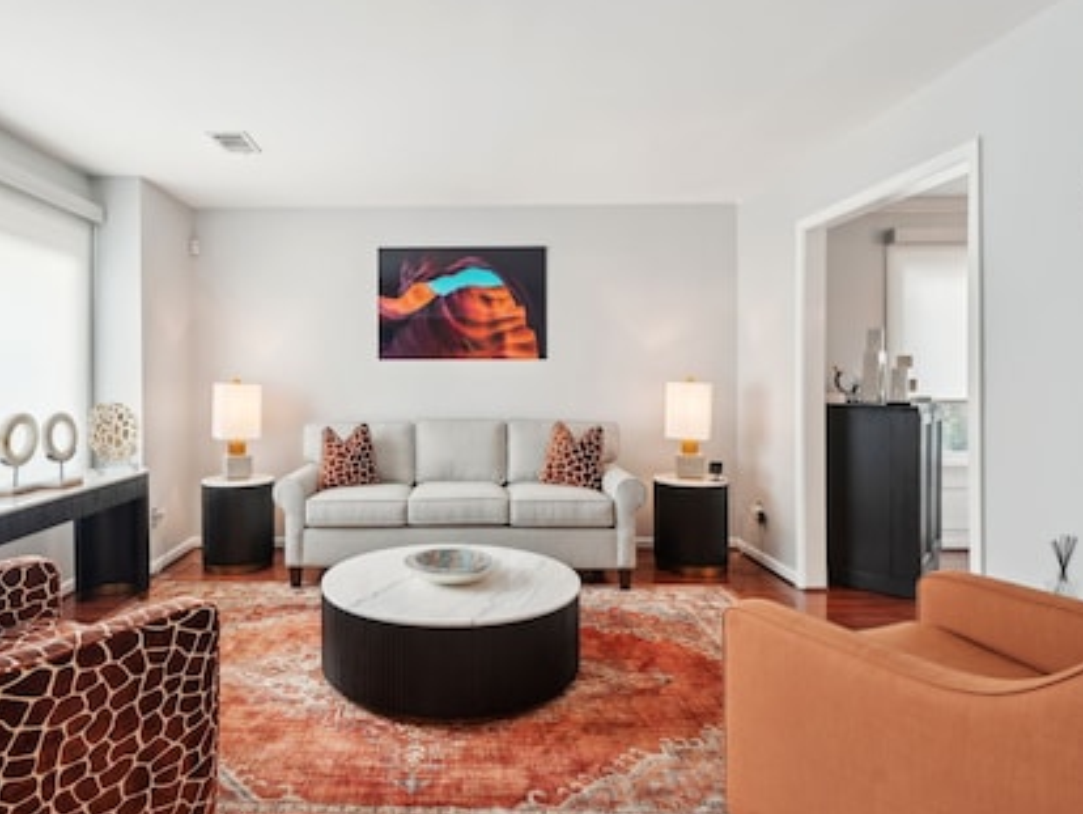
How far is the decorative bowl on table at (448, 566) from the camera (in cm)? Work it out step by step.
Edges: (406, 566), (493, 566)
Physical span ≈ 35.4 cm
Span in pixels = 493 - 406 = 87 px
Focal length ≈ 640 px
Distance = focal length · physical span / span in pixels = 640 · 35.4 / 87 = 260.4 cm
